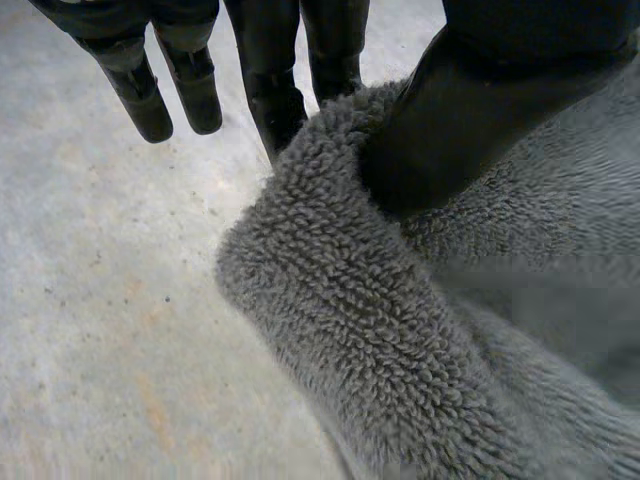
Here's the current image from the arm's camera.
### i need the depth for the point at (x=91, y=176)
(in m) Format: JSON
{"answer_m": 0.707}

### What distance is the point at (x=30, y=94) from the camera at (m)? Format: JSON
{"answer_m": 0.794}

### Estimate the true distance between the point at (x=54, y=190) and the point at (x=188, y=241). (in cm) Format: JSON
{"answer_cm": 26.9}

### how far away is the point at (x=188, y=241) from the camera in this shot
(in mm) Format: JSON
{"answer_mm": 652}

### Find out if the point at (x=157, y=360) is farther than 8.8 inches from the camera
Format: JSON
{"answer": true}

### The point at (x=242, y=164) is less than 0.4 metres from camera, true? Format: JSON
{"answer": false}

